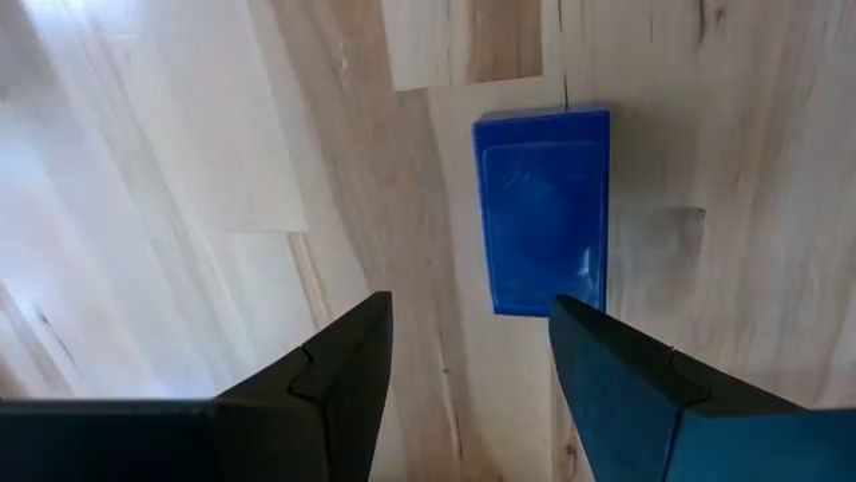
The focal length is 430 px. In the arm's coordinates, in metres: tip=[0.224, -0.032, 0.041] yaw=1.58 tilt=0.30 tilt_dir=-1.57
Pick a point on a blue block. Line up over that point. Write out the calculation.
Blue block: pixel (542, 212)
Where the gripper would land: (488, 281)
Error right in the picture ≈ 0.014 m
Error up in the picture ≈ 0.024 m
Picture right, in the arm's axes = (cos(yaw), sin(yaw)) = (cos(1.58), sin(1.58)) = (-0.009, 1.000)
Picture up, in the arm's axes = (-sin(yaw), cos(yaw)) = (-1.000, -0.009)
Move = error right × picture right + error up × picture up = 0.014 × (-0.009, 1.000) + 0.024 × (-1.000, -0.009) = (-0.024, 0.014) m
New position = tip + move = (0.224, -0.032) + (-0.024, 0.014) = (0.200, -0.018) m
Distance to move = √((-0.024)² + 0.014²) = 0.028 m
Already lined up (within 0.02 m)? 0.028 ≥ 0.02, so no
